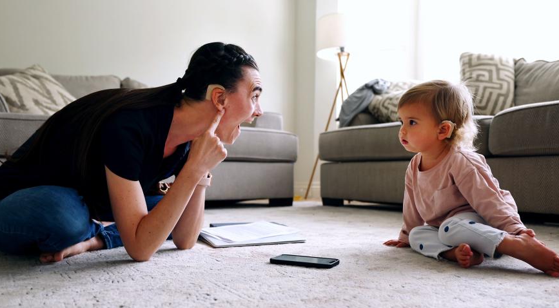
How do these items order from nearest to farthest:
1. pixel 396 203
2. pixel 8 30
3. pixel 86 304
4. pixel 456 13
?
pixel 86 304
pixel 396 203
pixel 8 30
pixel 456 13

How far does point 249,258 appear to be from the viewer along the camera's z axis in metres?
1.18

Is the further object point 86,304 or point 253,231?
point 253,231

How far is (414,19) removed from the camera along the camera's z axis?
163 inches

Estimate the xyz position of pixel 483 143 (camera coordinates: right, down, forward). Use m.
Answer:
(0.92, -0.05, 2.08)

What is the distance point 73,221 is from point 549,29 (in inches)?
132

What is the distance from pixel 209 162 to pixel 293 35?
3328 millimetres

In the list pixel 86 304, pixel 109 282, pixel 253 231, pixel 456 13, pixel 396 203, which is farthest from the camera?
pixel 456 13

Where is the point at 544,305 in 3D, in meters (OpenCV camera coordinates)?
(0.44, 0.25, 0.77)

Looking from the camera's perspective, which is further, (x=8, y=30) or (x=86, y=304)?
(x=8, y=30)

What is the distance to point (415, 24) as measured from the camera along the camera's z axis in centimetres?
414

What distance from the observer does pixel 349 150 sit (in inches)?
107

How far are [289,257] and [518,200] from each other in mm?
1274

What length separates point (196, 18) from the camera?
12.4 ft

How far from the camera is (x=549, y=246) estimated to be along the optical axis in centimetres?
138

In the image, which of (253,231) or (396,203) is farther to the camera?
(396,203)

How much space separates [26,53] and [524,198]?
3.21 metres

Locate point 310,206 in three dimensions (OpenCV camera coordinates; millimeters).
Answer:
(199, 337, 2954)

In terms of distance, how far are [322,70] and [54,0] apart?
212 centimetres

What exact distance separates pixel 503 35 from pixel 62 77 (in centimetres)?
318

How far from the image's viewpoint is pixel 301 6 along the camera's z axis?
4.10 metres

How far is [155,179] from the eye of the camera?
1190mm

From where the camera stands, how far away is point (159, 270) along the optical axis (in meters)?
1.01
